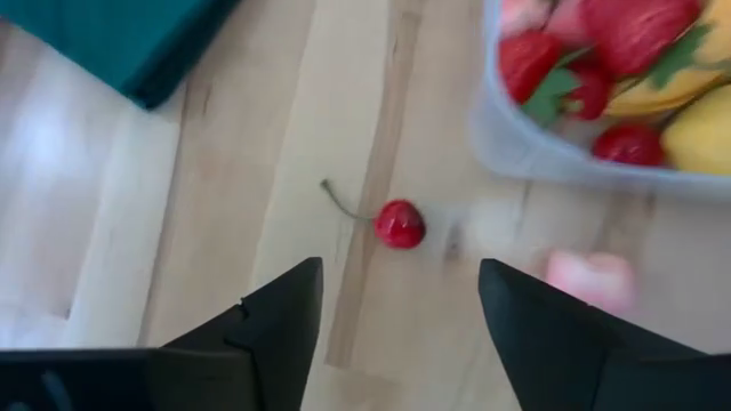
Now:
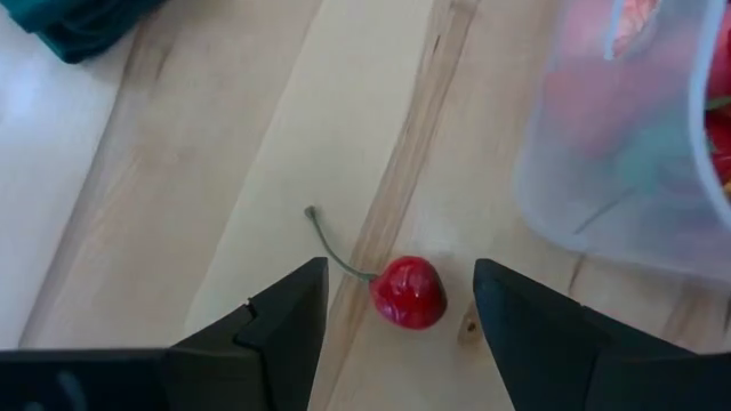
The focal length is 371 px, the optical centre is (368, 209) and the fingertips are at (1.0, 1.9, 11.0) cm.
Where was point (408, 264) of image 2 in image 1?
[395, 205]
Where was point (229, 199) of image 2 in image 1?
[266, 185]
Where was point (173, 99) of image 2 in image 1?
[217, 123]
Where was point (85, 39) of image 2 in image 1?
[155, 94]
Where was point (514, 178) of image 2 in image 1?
[468, 133]
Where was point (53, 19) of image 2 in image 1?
[137, 85]
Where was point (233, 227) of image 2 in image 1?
[273, 204]
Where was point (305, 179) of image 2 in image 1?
[317, 162]
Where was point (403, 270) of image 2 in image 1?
[392, 210]
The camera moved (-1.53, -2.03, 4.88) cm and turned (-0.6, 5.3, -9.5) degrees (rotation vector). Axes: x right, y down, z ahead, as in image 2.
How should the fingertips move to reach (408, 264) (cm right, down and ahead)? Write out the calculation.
In image 1: (395, 205)
Lens distortion: small
With the camera's turn undone = (395, 205) rotated by (0.6, -5.3, 9.5) degrees = (361, 203)
Disparity in y = 203 - 264 = -61 px
Pixels from centre = 203 - 209 = -6 px
Depth = (focal length · move down - pixels from centre · move ahead) / disparity = (371 · (-2.03) - (-6) · 4.88) / (-61) = (-753.13 - (-29.28)) / (-61) = -723.85 / (-61) = 11.9 cm
Right of the camera = (x - centre x) · depth / focal length = (408 - 368) · 11.9 / 371 = 1.3 cm
Down from the camera = (y - centre y) · depth / focal length = (264 - 209) · 11.9 / 371 = 1.8 cm
From the fingertips = (right, down, depth) - fingertips = (1.3, 1.8, 11.9) - (1.0, 1.9, 11.0) = (0.3, -0.1, 0.9) cm
Between the fingers? maybe
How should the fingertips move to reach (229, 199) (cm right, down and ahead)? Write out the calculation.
In image 1: (266, 185)
Lens distortion: small
With the camera's turn undone = (266, 185) rotated by (0.6, -5.3, 9.5) degrees = (234, 160)
Disparity in y = 160 - 199 = -39 px
Pixels from centre = 160 - 209 = -49 px
Depth = (focal length · move down - pixels from centre · move ahead) / disparity = (371 · (-2.03) - (-49) · 4.88) / (-39) = (-753.13 - (-239.12)) / (-39) = -514.01 / (-39) = 13.2 cm
Right of the camera = (x - centre x) · depth / focal length = (229 - 368) · 13.2 / 371 = -4.9 cm
Down from the camera = (y - centre y) · depth / focal length = (199 - 209) · 13.2 / 371 = -0.4 cm
From the fingertips = (right, down, depth) - fingertips = (-4.9, -0.4, 13.2) - (1.0, 1.9, 11.0) = (-5.9, -2.3, 2.2) cm
Between the fingers? no
